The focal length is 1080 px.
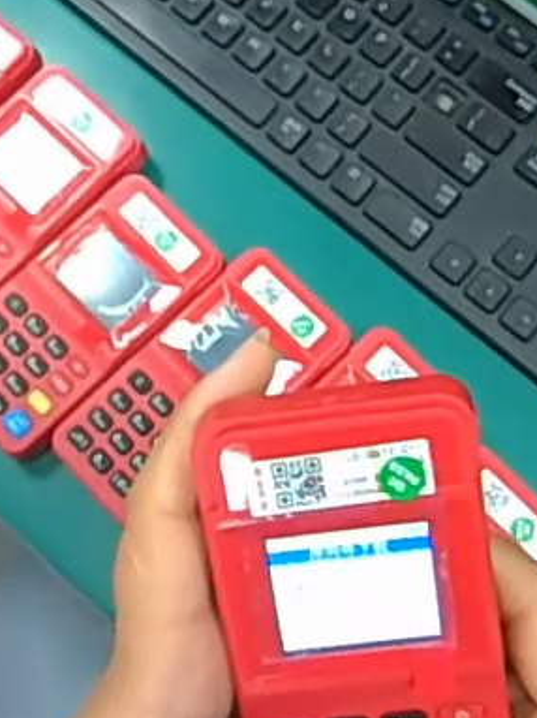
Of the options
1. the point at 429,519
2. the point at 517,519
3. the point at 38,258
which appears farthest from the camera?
the point at 38,258

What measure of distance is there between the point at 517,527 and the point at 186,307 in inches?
6.36

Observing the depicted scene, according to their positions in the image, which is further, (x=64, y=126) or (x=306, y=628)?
(x=64, y=126)

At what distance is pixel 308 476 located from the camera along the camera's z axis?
0.229 meters

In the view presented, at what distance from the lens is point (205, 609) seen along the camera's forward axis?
24.3 cm

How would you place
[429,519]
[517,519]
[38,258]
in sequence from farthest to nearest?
1. [38,258]
2. [517,519]
3. [429,519]

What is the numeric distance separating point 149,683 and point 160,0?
357 mm

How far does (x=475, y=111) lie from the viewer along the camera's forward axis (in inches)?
18.55

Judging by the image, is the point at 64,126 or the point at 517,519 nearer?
the point at 517,519

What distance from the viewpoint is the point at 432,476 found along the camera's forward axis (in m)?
0.225

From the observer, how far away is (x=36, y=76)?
0.496 m

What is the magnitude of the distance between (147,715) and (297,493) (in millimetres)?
58

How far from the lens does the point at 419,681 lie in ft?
0.778

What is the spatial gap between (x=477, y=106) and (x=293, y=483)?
0.292 m

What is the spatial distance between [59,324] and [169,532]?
0.768 feet

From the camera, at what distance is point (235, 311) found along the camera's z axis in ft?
1.487

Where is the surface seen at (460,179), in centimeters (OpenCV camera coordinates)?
(8.4, -7.8, 46.6)

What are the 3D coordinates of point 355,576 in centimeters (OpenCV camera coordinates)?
(1.9, 4.8, 23.9)

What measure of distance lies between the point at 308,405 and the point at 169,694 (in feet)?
0.229

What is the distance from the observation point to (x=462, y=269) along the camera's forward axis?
1.502 feet

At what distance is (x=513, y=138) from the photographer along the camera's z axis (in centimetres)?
46.7

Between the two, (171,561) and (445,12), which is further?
(445,12)

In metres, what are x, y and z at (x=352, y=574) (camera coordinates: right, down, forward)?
(0.019, 0.047, 0.239)
